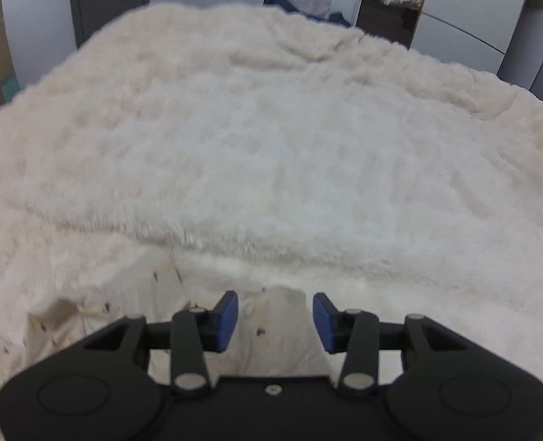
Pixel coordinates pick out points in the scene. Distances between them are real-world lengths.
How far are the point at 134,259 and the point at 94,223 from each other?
2.87 inches

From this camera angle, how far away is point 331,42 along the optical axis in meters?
0.679

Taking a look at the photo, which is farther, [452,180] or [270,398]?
[452,180]

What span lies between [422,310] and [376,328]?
23.2cm

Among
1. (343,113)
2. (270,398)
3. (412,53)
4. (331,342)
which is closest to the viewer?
(270,398)

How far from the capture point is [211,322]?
3.84 inches

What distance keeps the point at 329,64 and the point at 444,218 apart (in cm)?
50.6

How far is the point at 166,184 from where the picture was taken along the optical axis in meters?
0.317

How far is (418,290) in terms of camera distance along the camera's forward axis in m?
0.280

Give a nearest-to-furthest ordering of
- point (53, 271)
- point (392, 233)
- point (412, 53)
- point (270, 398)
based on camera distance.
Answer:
point (270, 398) → point (53, 271) → point (392, 233) → point (412, 53)

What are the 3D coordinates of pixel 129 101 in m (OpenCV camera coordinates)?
(-0.251, -0.212, 0.430)

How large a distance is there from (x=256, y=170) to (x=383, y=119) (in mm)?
314

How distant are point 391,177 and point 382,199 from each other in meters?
0.060

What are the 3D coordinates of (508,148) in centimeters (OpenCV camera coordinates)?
(60.7, -19.2, 53.4)

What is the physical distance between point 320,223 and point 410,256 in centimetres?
11.4

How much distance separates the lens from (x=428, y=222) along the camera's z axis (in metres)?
0.343

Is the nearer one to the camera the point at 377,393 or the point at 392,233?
the point at 377,393

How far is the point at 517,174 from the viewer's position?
46.6cm

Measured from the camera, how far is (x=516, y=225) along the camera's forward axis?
360 mm

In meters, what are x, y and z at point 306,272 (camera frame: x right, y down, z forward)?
(0.034, 0.052, 0.279)

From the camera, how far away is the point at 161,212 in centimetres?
28.6

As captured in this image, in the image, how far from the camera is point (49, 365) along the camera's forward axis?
0.156 ft

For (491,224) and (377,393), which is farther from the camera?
(491,224)
